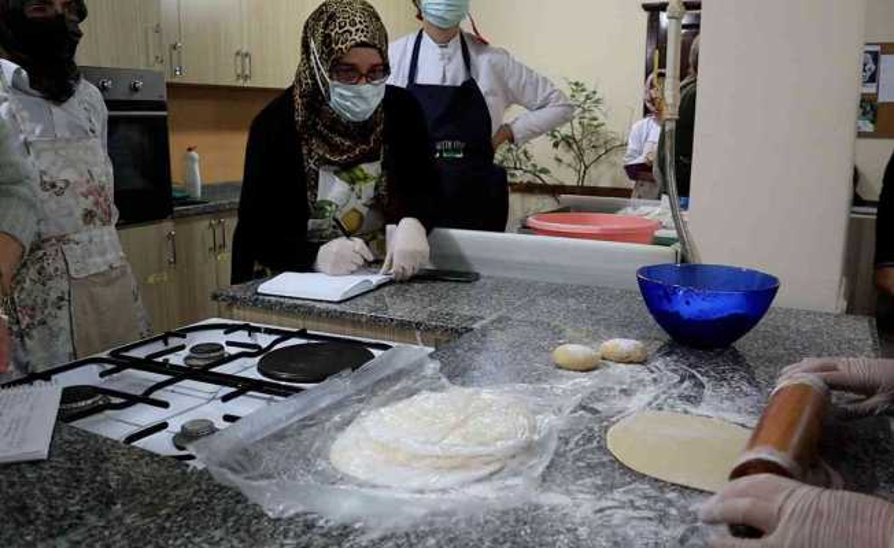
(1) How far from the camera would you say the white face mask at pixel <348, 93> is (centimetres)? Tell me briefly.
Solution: The depth is 245cm.
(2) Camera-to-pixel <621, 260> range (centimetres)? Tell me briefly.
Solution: 235cm.
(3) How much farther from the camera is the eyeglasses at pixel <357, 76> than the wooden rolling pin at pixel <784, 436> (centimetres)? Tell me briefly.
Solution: The eyeglasses at pixel <357, 76> sits 99cm further back.
